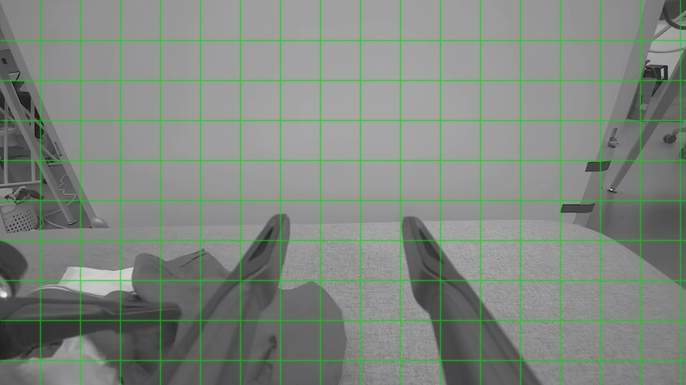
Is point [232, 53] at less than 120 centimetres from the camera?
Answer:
Yes
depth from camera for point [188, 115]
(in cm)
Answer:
58.3 centimetres
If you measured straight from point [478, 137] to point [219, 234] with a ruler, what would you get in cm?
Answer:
49.0 centimetres
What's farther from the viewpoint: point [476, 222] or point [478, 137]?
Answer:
Point [478, 137]
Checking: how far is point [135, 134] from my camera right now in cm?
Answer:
61.4 centimetres
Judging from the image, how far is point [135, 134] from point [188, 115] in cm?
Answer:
14.8 centimetres
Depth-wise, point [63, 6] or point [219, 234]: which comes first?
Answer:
Point [219, 234]
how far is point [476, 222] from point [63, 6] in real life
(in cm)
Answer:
84.5 centimetres
